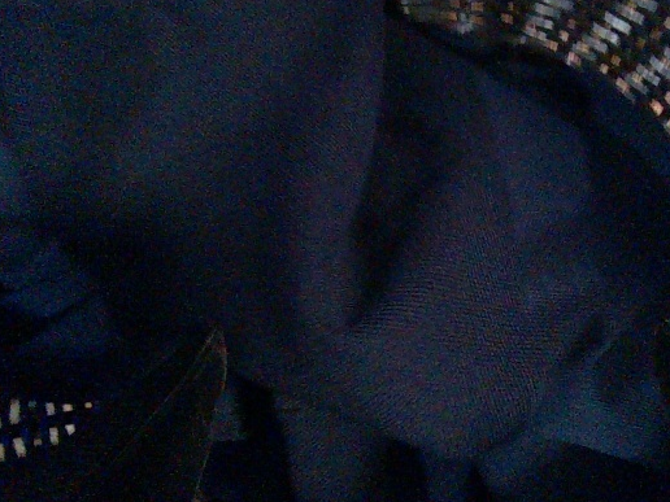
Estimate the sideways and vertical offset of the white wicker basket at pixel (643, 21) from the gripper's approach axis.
right 0.097 meters; up 0.036 meters
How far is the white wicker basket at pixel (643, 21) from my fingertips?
roughly 0.180 meters
